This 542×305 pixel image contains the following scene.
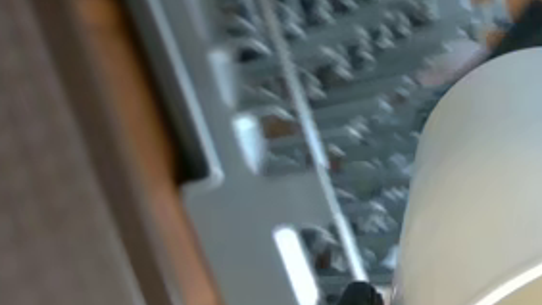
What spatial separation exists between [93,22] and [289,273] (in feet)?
0.588

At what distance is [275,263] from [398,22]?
14.25 inches

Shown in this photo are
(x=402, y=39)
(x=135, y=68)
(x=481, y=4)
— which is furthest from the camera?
(x=481, y=4)

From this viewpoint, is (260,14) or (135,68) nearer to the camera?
(260,14)

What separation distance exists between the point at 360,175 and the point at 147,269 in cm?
16.7

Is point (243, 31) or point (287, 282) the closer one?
point (243, 31)

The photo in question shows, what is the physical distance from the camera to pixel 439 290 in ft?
0.232

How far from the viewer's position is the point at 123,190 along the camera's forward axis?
1.182 feet

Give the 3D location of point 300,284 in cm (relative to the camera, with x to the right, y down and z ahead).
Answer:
(1.9, 7.8, 38.2)

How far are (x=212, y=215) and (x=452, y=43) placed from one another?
0.432 metres

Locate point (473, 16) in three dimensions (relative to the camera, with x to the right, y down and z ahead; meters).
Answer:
(0.247, -0.166, 0.727)

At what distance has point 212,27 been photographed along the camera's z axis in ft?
1.113

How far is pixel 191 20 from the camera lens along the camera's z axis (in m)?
0.339

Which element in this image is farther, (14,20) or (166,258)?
(166,258)

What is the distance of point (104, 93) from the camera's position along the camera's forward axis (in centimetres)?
35.3

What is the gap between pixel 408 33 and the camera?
65.6cm

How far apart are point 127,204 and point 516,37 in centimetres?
22.4

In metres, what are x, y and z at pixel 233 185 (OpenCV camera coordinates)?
(-0.020, 0.018, 0.370)

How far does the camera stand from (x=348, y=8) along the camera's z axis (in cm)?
57.7

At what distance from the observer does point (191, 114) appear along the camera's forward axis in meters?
0.364

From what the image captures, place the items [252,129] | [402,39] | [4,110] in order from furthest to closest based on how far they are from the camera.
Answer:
[402,39] → [252,129] → [4,110]

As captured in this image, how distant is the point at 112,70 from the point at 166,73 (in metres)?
0.029

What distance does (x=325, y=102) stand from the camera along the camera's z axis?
0.494m
